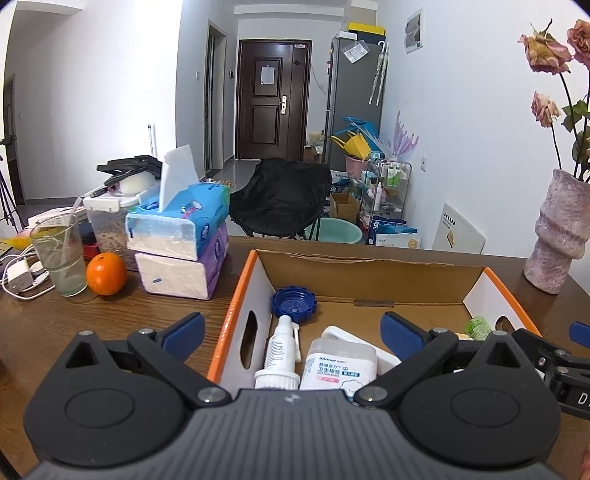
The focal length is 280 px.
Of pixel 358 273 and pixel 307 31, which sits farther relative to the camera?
pixel 307 31

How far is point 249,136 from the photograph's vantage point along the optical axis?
4333mm

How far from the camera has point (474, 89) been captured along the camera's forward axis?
971mm

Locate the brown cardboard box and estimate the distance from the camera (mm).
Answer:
(368, 284), 348 mm

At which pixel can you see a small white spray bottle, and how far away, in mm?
(281, 350), 248 mm

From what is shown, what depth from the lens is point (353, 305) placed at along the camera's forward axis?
356 millimetres

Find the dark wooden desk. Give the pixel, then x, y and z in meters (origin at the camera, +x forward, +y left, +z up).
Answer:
(74, 325), at (0.268, 0.290, -0.104)

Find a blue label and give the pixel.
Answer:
(340,365)

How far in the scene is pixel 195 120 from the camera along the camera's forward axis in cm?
272.4

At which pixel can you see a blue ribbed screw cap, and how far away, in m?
(294,299), 0.332 m

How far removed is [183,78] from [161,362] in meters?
2.892

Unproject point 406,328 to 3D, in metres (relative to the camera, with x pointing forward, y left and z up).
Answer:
(0.112, -0.050, -0.037)

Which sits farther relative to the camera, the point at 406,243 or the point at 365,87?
the point at 365,87

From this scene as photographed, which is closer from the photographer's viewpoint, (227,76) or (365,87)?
(365,87)

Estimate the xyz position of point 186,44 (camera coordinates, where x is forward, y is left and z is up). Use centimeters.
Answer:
(201.1, 105.0, 196.9)

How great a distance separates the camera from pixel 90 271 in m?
0.307

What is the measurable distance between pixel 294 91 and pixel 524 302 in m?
4.446

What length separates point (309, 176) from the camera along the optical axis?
1572 millimetres

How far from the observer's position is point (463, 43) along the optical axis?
3.115 feet

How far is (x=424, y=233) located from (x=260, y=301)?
5.081ft

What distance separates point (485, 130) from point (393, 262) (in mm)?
1104

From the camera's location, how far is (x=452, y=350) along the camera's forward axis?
81 millimetres

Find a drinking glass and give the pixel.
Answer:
(61,254)
